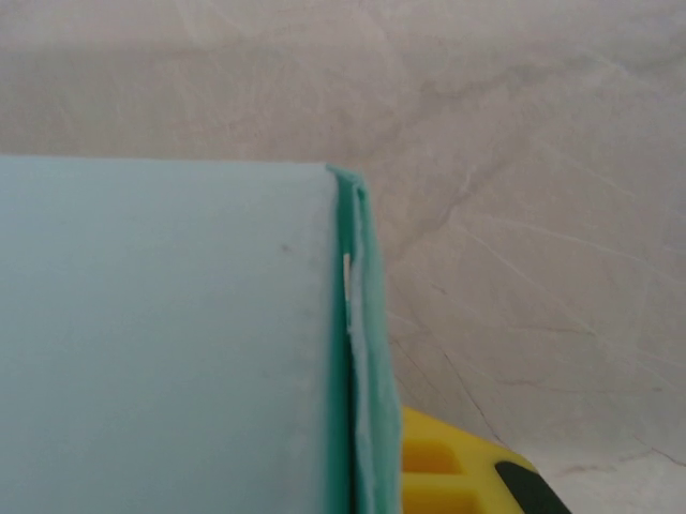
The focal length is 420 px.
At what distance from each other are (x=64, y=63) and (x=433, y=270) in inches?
6.04

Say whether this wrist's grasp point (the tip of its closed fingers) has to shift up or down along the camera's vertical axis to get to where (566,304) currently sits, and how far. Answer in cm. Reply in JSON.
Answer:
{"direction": "up", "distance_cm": 2.1}

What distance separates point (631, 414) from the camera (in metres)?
0.122

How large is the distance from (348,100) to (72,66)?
104mm

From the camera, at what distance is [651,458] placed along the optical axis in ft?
0.395

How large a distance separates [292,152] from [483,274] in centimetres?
7.4

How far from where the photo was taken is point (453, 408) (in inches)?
5.02

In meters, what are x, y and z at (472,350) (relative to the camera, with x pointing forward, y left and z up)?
(0.129, -0.041, -0.028)

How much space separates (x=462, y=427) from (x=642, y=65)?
0.417 feet

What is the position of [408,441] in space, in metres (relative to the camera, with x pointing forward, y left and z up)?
(0.070, -0.012, -0.030)

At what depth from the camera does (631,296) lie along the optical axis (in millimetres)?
126

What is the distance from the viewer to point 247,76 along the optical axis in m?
0.146

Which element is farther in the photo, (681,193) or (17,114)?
(17,114)

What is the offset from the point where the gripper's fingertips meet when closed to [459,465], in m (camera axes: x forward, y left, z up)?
(-0.031, -0.017, 0.004)

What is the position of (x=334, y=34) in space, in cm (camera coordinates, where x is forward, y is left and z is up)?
(14.5, 0.1, 7.7)

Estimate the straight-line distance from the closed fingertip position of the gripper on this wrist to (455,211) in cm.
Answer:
7.4

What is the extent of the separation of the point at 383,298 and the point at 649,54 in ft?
0.377

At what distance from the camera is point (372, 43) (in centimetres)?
14.3

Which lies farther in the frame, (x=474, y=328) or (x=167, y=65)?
(x=167, y=65)

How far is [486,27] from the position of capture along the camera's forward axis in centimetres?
13.9

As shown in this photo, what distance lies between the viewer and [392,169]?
0.137 meters

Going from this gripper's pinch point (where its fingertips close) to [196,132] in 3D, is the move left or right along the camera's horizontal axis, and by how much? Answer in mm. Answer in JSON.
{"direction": "left", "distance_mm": 51}

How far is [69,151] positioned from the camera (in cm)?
15.0

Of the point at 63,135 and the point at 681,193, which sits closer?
the point at 681,193

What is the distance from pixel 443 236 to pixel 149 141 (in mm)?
106
